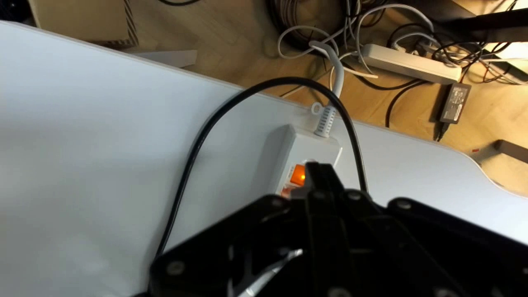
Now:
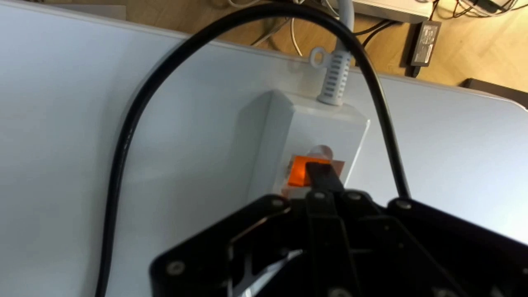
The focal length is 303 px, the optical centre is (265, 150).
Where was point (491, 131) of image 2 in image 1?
[445, 172]
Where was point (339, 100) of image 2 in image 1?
[327, 134]
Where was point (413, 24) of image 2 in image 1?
[443, 85]
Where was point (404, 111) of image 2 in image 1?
[377, 148]
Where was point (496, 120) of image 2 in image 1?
[449, 164]
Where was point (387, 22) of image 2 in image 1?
[418, 81]
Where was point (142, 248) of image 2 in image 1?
[193, 217]
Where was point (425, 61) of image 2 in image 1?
[455, 119]
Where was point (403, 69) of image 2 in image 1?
[433, 124]
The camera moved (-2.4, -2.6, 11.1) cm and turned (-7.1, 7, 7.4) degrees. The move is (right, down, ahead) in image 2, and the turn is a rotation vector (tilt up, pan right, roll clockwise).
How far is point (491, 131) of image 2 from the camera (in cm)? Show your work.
Match in image 1: (445, 172)
Lens distortion: small
Without the rotation = (445, 172) rotated by (7.1, -7, -7.4) degrees = (398, 115)
Shift in x = 398 − 491 = -93 px
Pixels from centre = 398 − 265 = 133 px
Depth = (focal length × move right − pixels from centre × move ahead) / shift = (303 × (-2.4) − 133 × 11.1) / (-93) = (-727.2 − 1476.3) / (-93) = -2203.5 / (-93) = 23.7 cm
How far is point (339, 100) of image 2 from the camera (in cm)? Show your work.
Match in image 1: (327, 134)
Lens distortion: small
Without the rotation = (327, 134) rotated by (7.1, -7, -7.4) degrees = (285, 91)
Shift in x = 285 − 339 = -54 px
Pixels from centre = 285 − 265 = 20 px
Depth = (focal length × move right − pixels from centre × move ahead) / shift = (303 × (-2.4) − 20 × 11.1) / (-54) = (-727.2 − 222) / (-54) = -949.2 / (-54) = 17.6 cm
